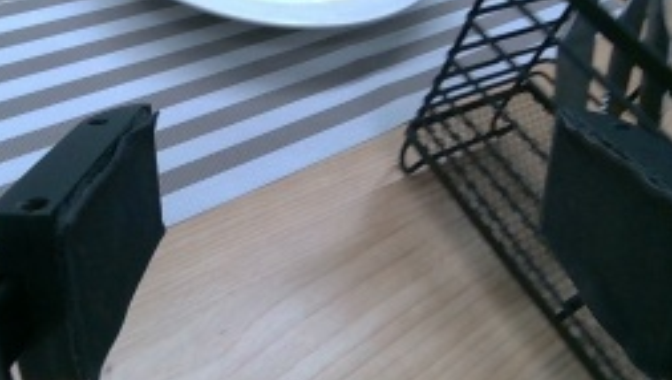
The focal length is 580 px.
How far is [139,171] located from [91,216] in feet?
0.061

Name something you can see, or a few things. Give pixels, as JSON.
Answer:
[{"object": "basket", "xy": [535, 112]}]

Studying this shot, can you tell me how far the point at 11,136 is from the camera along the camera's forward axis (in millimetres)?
242

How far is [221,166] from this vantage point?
0.257m

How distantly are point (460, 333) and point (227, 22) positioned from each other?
0.660 ft

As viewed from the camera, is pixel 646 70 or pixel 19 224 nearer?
pixel 19 224

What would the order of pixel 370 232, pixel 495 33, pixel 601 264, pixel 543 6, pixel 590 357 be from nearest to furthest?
pixel 601 264, pixel 590 357, pixel 370 232, pixel 495 33, pixel 543 6

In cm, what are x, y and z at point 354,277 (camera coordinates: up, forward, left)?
(-3.5, 23.9, -0.7)

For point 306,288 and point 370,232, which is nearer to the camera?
point 306,288

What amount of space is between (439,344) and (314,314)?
1.97 inches

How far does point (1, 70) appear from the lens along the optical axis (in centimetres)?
26.2

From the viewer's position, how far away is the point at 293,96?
29.1 centimetres

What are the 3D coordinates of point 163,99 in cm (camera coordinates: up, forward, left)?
(4.3, 27.2, 8.3)

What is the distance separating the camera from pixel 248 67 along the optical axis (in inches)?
11.66

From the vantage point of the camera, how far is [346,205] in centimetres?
25.9

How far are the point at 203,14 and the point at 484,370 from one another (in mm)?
228

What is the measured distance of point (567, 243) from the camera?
102 millimetres

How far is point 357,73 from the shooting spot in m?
0.310
